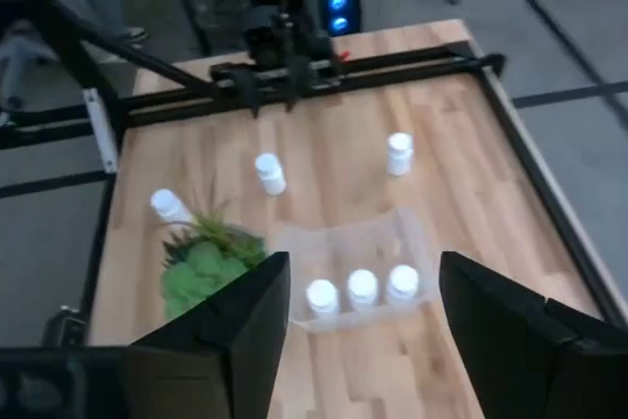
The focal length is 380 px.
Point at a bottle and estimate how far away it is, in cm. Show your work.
Location: (268, 164)
Opposite edges: (263, 153), (277, 193)
Span in pixels = √((277 - 263)² + (193 - 153)²) = 42 px
Real span ≈ 7.5 cm
Depth = focal length · real span / span in pixels = 380 · 7.5 / 42 = 67.9 cm
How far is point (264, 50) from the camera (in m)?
0.552
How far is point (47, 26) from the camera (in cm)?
57.0
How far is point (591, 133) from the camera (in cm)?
180.8
